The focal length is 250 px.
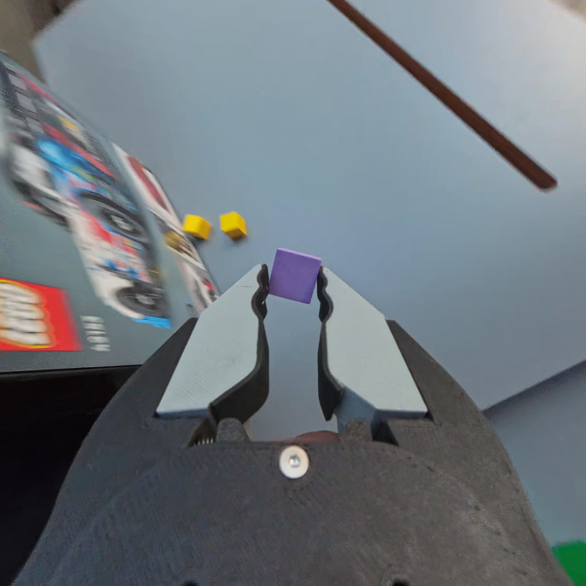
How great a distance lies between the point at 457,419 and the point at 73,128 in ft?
1.36

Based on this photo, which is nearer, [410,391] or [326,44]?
[410,391]

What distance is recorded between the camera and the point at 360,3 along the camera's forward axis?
0.40m

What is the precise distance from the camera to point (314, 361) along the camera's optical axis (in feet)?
1.00

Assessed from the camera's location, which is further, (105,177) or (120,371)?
(105,177)

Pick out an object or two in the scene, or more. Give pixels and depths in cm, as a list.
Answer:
- black box [63,253]: 15.4 cm
- small purple cube [293,276]: 13.3 cm

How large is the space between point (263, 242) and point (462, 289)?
0.26 meters

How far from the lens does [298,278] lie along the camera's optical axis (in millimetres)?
133

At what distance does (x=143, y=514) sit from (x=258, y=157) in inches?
17.03

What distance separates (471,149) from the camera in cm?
30.5

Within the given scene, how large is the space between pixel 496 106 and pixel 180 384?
17.85 inches

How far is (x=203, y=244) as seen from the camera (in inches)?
15.19

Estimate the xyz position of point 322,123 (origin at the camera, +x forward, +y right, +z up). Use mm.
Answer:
(372, 44, 257)

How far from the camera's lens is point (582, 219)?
26.0cm

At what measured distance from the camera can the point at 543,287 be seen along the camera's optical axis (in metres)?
0.26

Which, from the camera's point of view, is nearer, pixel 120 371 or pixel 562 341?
pixel 120 371

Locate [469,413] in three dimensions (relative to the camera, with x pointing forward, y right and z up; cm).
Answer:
(6.3, 4.5, -3.1)

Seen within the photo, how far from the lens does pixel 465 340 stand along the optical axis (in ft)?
0.87
